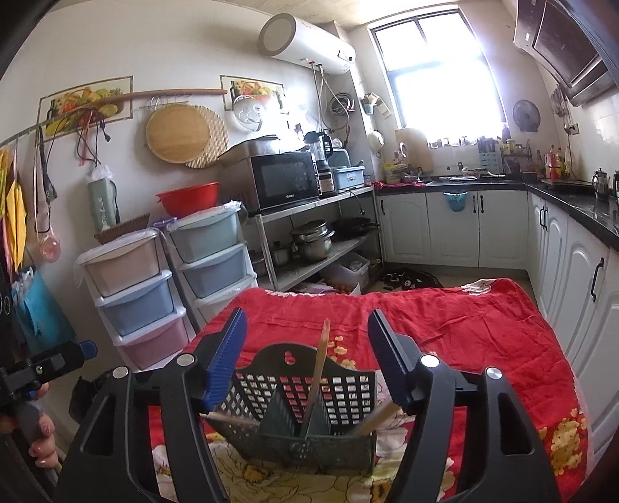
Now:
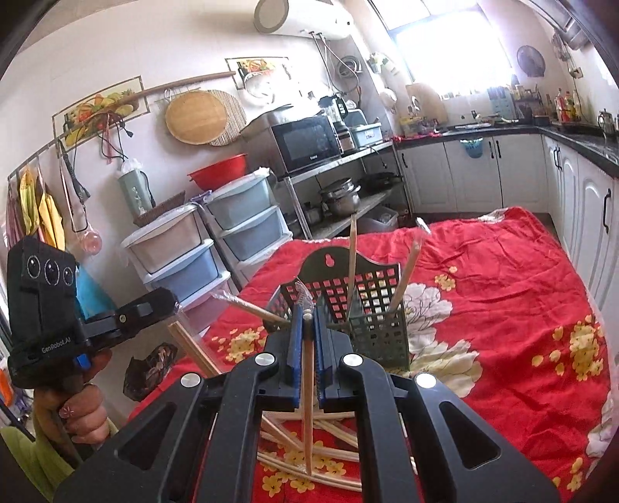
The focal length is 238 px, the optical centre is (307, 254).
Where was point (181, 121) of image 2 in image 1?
[161, 135]
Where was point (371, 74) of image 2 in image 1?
[362, 114]
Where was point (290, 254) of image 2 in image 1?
[250, 306]
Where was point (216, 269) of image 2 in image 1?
[172, 303]
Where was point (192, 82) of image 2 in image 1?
[181, 93]
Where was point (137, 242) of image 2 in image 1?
[93, 261]
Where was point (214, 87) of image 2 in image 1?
[202, 103]
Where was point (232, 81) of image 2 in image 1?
[221, 100]
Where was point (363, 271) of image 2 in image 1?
[330, 374]
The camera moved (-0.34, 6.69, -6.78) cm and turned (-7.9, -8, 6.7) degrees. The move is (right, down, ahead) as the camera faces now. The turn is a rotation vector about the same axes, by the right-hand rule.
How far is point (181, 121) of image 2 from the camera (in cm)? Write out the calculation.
Match in image 1: (161, 135)
Lens distortion: too large to triangulate
Estimated depth ~ 101.6 cm
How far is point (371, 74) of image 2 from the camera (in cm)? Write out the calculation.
Match in image 1: (362, 114)
Lens distortion: too large to triangulate
Estimated depth ~ 171.0 cm
